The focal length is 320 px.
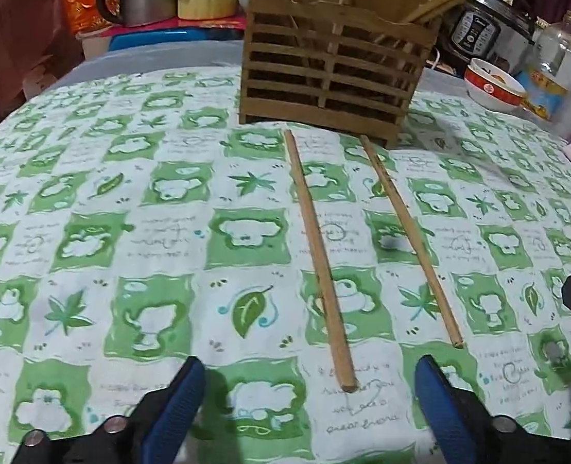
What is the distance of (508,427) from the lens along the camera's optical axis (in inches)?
2.26

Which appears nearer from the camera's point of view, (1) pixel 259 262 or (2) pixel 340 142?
(1) pixel 259 262

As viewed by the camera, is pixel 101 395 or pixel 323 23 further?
pixel 323 23

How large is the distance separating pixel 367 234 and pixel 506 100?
47.4 cm

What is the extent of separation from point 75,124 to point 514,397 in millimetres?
410

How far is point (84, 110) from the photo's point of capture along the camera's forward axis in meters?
0.276

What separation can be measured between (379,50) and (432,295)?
0.186 metres

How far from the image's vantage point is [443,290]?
0.162 m

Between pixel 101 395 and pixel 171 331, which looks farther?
pixel 171 331

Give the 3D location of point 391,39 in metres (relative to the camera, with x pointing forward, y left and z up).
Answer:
(0.204, -0.077, 0.153)

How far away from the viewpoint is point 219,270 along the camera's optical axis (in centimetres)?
15.5

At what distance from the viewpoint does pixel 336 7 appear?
0.625 feet

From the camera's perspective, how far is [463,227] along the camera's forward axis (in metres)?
0.206

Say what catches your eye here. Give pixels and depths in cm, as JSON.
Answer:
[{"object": "slatted wooden holder", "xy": [330, 65], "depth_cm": 22.5}]

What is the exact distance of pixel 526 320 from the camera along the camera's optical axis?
0.505 ft

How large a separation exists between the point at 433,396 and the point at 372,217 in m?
0.128

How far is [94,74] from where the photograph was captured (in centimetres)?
38.0

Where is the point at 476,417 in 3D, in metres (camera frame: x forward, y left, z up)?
(0.065, -0.053, -0.050)
